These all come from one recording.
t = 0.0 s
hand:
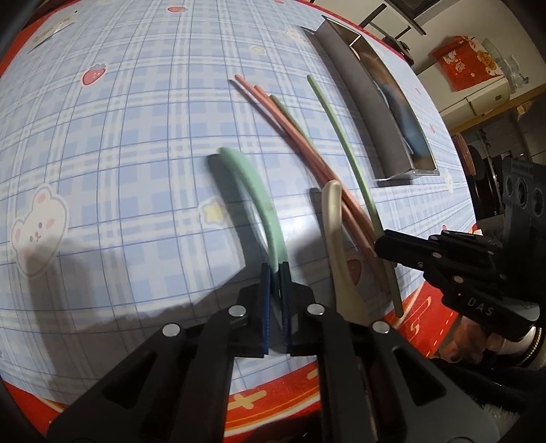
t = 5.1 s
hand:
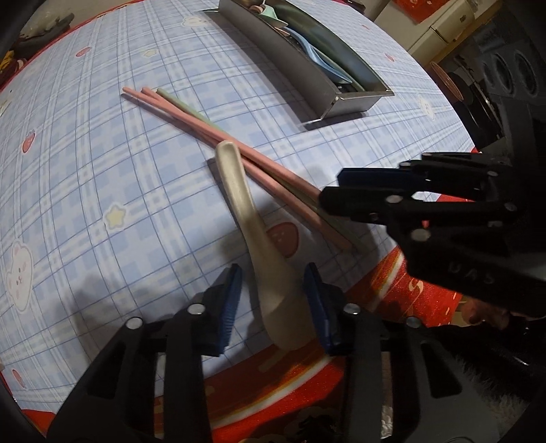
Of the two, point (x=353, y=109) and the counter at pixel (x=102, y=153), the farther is point (x=353, y=109).
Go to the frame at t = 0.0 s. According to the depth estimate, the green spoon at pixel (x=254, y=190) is 12.4cm from the camera.
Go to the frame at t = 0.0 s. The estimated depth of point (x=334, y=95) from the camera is 20.8cm.
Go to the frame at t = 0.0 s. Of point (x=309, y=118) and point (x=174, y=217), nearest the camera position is point (x=174, y=217).
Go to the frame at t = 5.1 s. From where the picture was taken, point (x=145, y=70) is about 14.3cm away.
